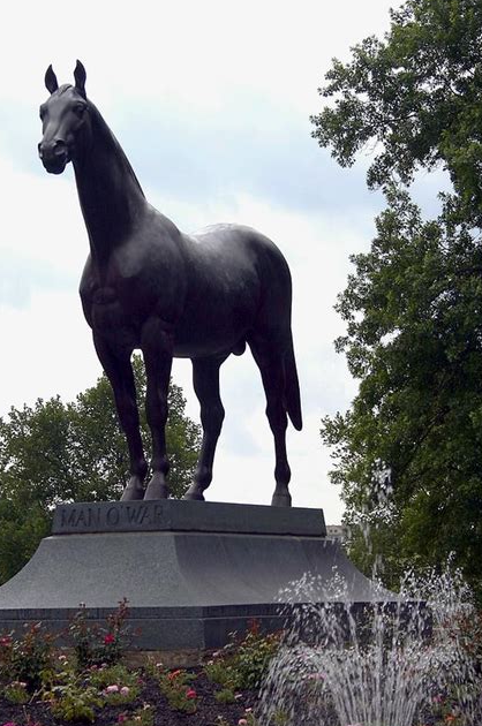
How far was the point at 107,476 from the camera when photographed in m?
44.0

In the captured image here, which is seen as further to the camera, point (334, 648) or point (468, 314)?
point (468, 314)

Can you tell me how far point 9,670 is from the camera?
8.57 meters

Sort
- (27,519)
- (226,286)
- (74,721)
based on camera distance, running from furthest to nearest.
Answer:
(27,519) → (226,286) → (74,721)

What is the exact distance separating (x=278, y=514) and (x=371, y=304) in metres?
12.2

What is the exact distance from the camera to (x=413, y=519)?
23046 mm

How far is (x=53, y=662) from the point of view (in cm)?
897

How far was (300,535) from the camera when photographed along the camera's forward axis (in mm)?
12293

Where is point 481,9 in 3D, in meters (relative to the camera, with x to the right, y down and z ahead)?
(4.39, -6.46, 22.42)

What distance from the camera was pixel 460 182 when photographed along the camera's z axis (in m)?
21.2

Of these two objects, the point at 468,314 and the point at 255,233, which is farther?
the point at 468,314

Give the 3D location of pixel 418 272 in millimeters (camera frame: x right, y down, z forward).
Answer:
(3129, -1600, 21639)

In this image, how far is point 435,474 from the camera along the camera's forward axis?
2232 centimetres

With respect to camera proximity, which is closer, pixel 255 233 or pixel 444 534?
pixel 255 233

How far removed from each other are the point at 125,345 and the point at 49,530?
31.5 m

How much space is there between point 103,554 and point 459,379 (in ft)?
41.0

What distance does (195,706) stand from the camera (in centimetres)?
765

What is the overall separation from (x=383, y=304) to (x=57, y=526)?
44.5ft

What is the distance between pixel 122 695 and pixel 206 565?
2.73 meters

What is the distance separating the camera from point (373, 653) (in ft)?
30.4

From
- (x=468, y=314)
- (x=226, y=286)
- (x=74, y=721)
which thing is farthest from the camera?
(x=468, y=314)

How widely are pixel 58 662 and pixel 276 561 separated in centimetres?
293

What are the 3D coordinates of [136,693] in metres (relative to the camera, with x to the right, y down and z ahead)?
(-0.68, 2.16, 7.95)
